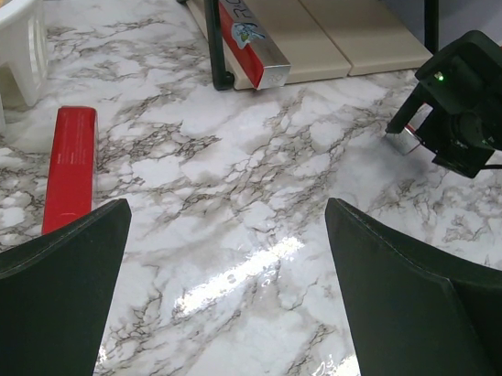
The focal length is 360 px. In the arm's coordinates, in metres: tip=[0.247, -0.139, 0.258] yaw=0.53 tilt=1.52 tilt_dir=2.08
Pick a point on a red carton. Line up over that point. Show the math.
Red carton: at (70, 177)
Spot straight below the gripper: (164, 330)
Error right in the picture ≈ -0.109 m
Error up in the picture ≈ 0.122 m
Picture right, in the arm's axes = (cos(yaw), sin(yaw)) = (cos(0.53), sin(0.53)) = (0.863, 0.506)
Picture up, in the arm's axes = (-sin(yaw), cos(yaw)) = (-0.506, 0.863)
Move = error right * picture right + error up * picture up = -0.109 * (0.863, 0.506) + 0.122 * (-0.506, 0.863) = (-0.156, 0.050) m
Target = tip + move = (0.247, -0.139) + (-0.156, 0.050) = (0.091, -0.089) m
Length of the move = sqrt((-0.156)^2 + 0.050^2) = 0.164 m
Lined up before moving (within 0.02 m)? 0.164 >= 0.02, so no
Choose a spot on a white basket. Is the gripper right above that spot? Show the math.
White basket: at (5, 39)
Spot straight below the gripper: (164, 330)
Error right in the picture ≈ -0.178 m
Error up in the picture ≈ 0.202 m
Picture right, in the arm's axes = (cos(yaw), sin(yaw)) = (cos(0.53), sin(0.53)) = (0.863, 0.506)
Picture up, in the arm's axes = (-sin(yaw), cos(yaw)) = (-0.506, 0.863)
Move = error right * picture right + error up * picture up = -0.178 * (0.863, 0.506) + 0.202 * (-0.506, 0.863) = (-0.256, 0.084) m
Target = tip + move = (0.247, -0.139) + (-0.256, 0.084) = (-0.009, -0.055) m
Length of the move = sqrt((-0.256)^2 + 0.084^2) = 0.269 m
Lined up (within 0.02 m)? 0.269 >= 0.02, so no
